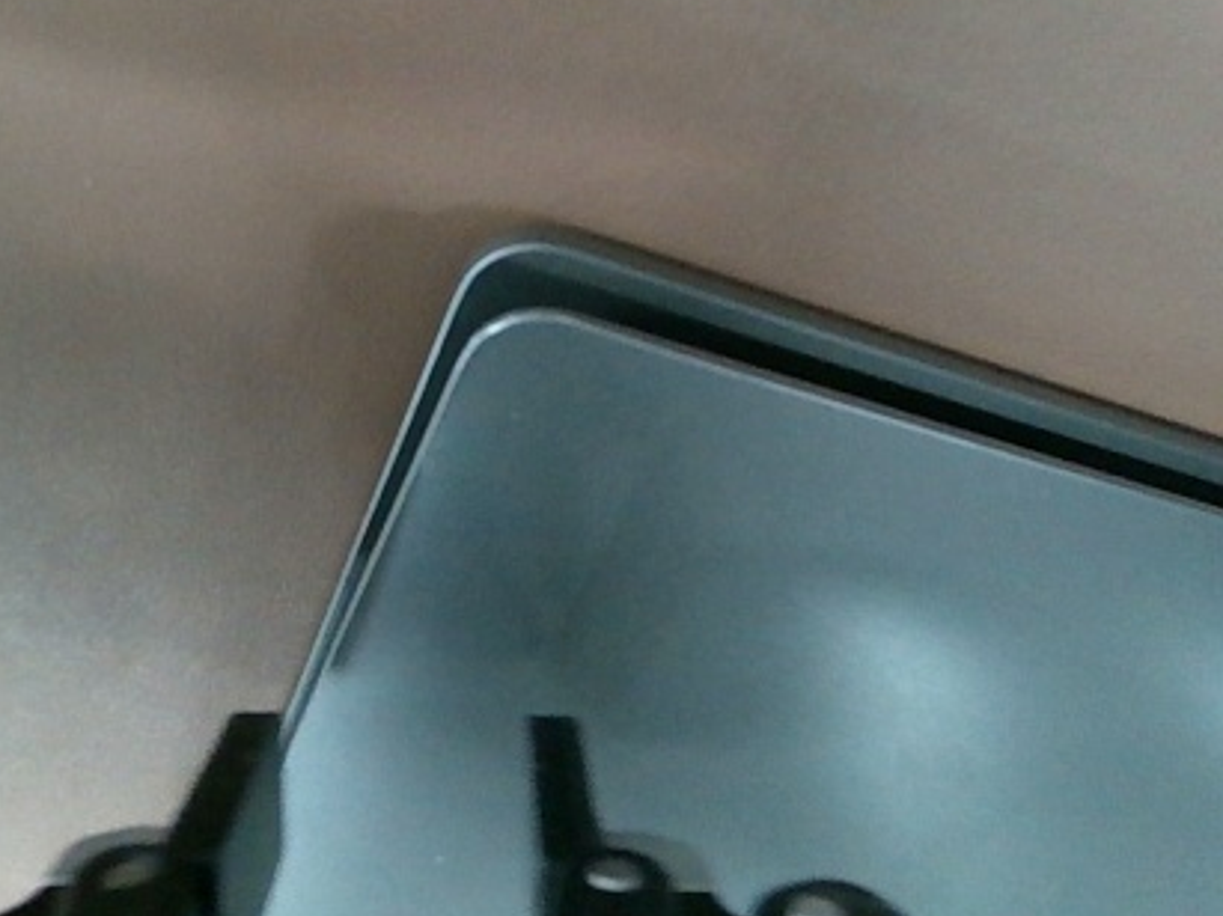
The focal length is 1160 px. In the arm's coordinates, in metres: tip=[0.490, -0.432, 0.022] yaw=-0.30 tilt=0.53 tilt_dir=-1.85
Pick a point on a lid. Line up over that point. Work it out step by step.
Lid: pixel (793, 602)
Going straight down, the gripper lands at: (405, 650)
Offset right in the image ≈ 0.061 m
Offset up in the image ≈ 0.009 m
Image right, in the arm's axes = (cos(yaw), sin(yaw)) = (cos(-0.30), sin(-0.30)) = (0.955, -0.296)
Image up, in the arm's axes = (-sin(yaw), cos(yaw)) = (0.296, 0.955)
Move = offset right × image right + offset up × image up = 0.061 × (0.955, -0.296) + 0.009 × (0.296, 0.955) = (0.061, -0.009) m
New position = tip + move = (0.490, -0.432) + (0.061, -0.009) = (0.551, -0.441) m
Length of the move = √(0.061² + (-0.009)²) = 0.062 m
Lined up before the move (within 0.02 m)? 0.062 ≥ 0.02, so no
